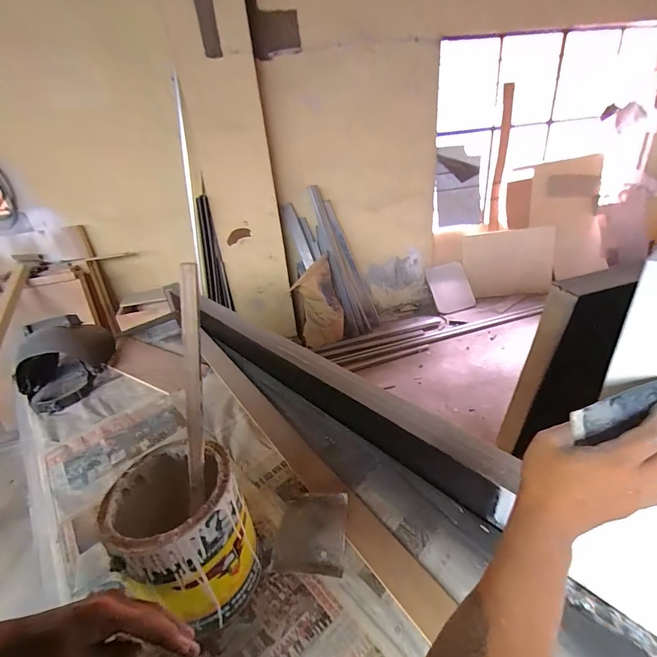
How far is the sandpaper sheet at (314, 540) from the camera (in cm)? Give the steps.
Endpoints: (310, 493), (310, 574)
Real size ≈ 13.4 cm
Size in the image = 574 - 493 = 81 px
Focal length ≈ 350 px
Distance = focal length · real size / size in the image = 350 · 13.4 / 81 = 57.9 cm
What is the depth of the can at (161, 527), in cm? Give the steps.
Endpoints: (183, 440), (183, 621)
Real size ≈ 25.6 cm
Size in the image = 621 - 440 = 181 px
Distance = focal length · real size / size in the image = 350 · 25.6 / 181 = 49.5 cm
